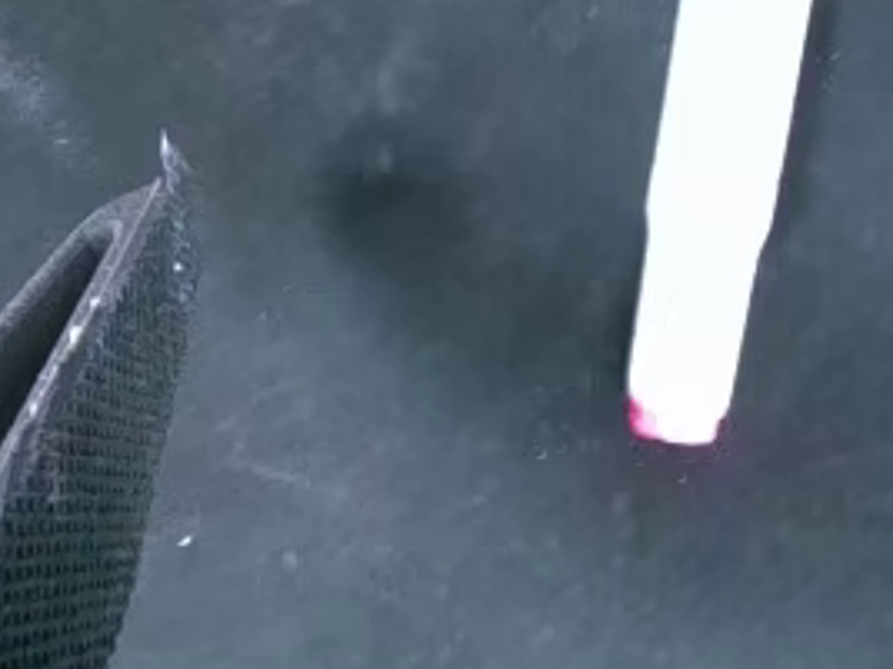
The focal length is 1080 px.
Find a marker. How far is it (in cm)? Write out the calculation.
Position in the image: (751, 38)
Edges: (676, 26), (804, 48)
Size in pixels = sqrt((804 - 676)^2 + (48 - 26)^2) = 130 px
Physical size: about 1.8 cm
Distance from the camera = focal length * physical size / size in pixels = 1080 * 1.8 / 130 = 15.0 cm
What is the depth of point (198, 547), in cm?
16.1
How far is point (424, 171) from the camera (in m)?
0.152
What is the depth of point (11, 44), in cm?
15.1
